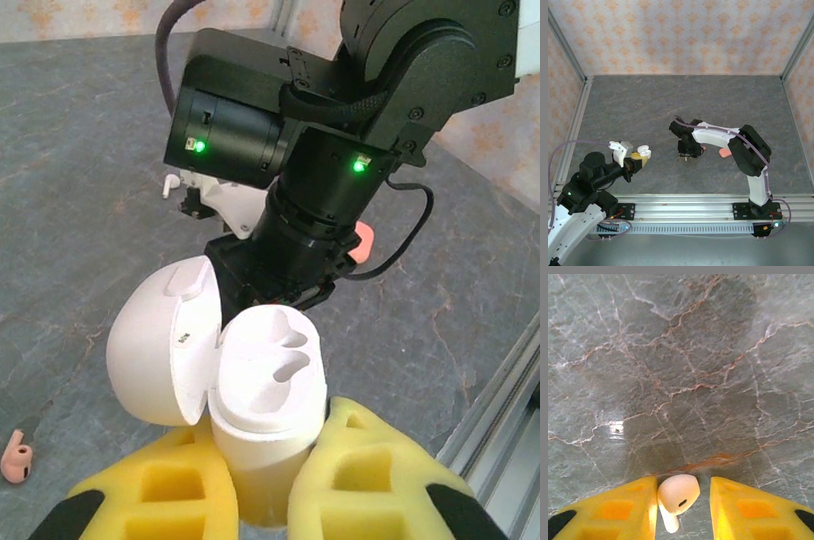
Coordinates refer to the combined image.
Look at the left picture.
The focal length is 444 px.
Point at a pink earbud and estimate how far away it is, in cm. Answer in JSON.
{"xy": [15, 455], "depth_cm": 25.7}
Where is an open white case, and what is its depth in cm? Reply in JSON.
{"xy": [266, 377], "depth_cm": 7.9}
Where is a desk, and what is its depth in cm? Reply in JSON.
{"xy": [6, 225], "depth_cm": 38.5}
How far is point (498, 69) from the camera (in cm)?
18.7
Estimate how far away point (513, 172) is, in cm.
73.5
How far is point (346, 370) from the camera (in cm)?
38.5
